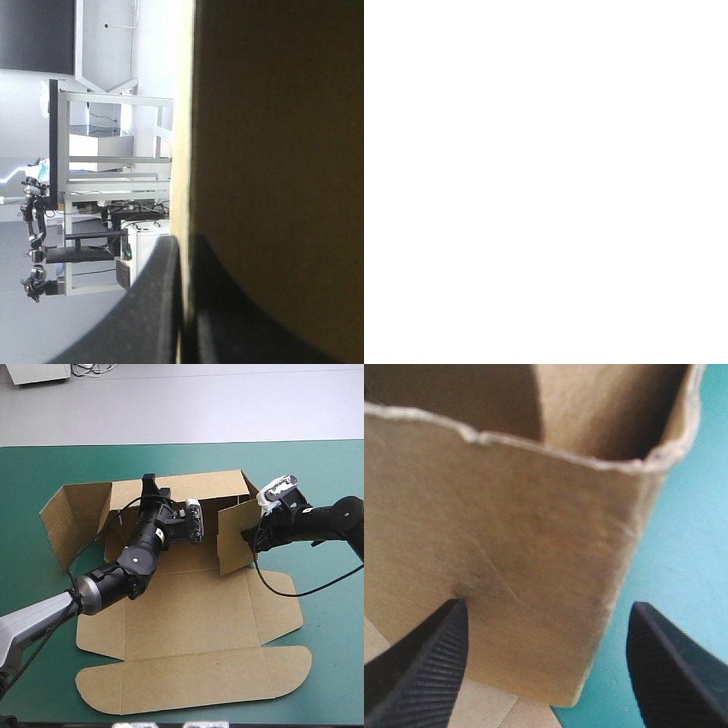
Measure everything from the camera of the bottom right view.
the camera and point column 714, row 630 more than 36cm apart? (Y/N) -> N.
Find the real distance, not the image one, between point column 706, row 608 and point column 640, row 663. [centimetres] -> 12.7cm.
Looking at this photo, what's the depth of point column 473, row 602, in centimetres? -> 13.2cm.
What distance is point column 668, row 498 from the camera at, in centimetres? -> 24.2cm.
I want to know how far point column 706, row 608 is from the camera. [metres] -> 0.219m.
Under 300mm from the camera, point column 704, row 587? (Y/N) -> Y.
